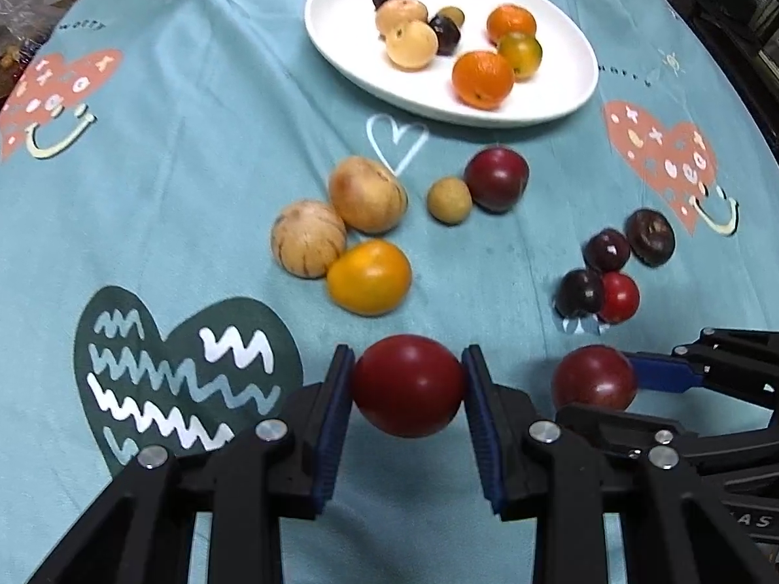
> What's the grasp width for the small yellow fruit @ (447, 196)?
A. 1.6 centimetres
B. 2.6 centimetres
B
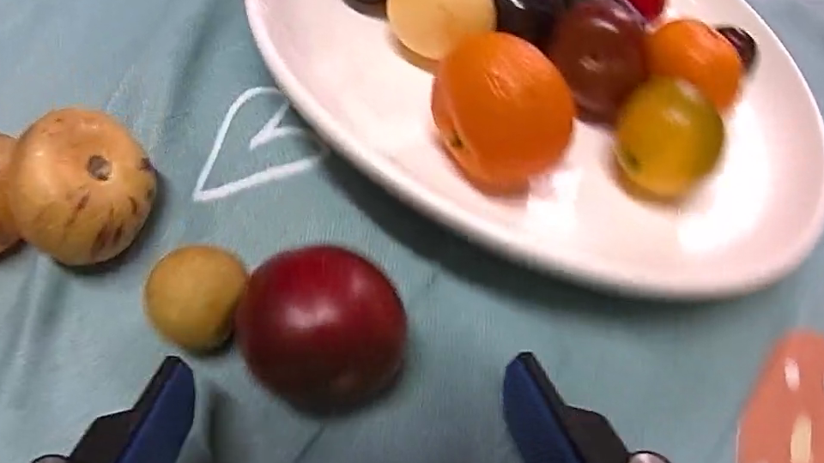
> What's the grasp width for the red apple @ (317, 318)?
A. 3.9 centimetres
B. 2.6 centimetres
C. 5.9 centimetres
A
